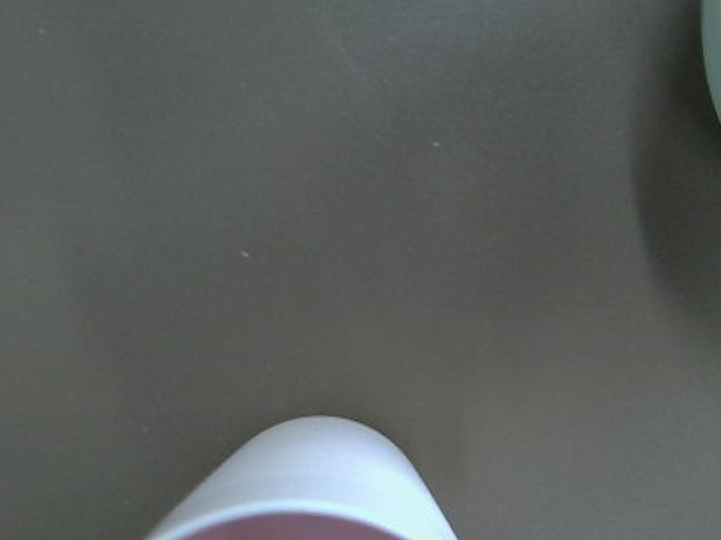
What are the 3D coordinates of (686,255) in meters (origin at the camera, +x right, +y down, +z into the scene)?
(0.087, -0.004, 0.193)

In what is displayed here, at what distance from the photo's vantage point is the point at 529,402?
7.77 inches

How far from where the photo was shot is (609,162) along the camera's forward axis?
0.635ft

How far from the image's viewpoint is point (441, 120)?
197 millimetres

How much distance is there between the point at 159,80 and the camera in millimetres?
203

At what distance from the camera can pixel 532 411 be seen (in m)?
0.197

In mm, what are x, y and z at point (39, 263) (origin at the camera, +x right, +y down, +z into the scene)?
(-87, -2, 207)

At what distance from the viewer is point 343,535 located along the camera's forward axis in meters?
0.201

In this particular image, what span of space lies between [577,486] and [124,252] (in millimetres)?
138

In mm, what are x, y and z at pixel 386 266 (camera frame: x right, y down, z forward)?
(7, -1, 199)

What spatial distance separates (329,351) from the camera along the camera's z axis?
7.92 inches

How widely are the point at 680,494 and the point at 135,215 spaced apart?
0.165m

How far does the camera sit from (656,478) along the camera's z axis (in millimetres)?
195

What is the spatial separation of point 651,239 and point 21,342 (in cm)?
17.3

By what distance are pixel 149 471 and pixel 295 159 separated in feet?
0.309

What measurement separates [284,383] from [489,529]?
68 mm

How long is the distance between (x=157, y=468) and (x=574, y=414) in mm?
114

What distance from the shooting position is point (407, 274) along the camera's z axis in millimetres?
199
